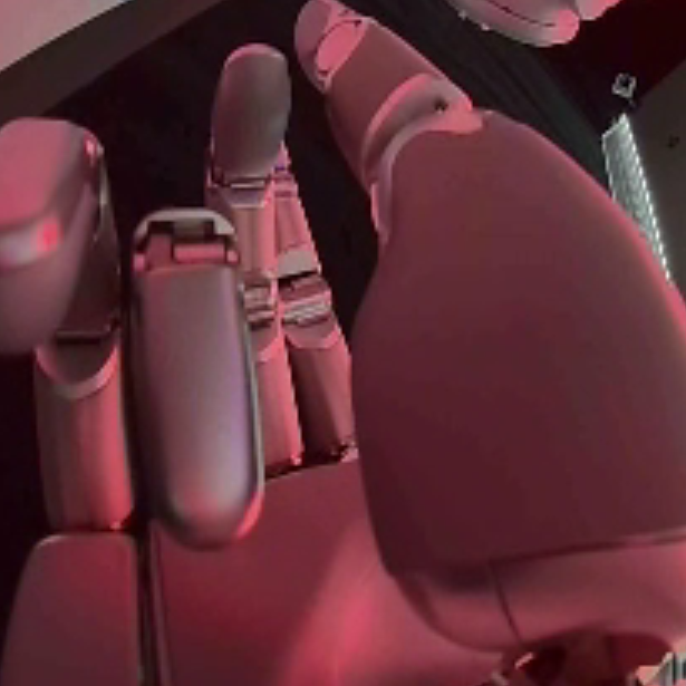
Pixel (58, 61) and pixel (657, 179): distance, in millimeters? 2550 millimeters.
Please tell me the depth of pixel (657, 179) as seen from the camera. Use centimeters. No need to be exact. 194 centimeters.
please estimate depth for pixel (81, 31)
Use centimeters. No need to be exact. 27 centimeters.
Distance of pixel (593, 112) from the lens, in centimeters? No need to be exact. 244 centimeters.
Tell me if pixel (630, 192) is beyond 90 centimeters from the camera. Yes.
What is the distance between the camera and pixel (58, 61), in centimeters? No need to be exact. 26 centimeters.
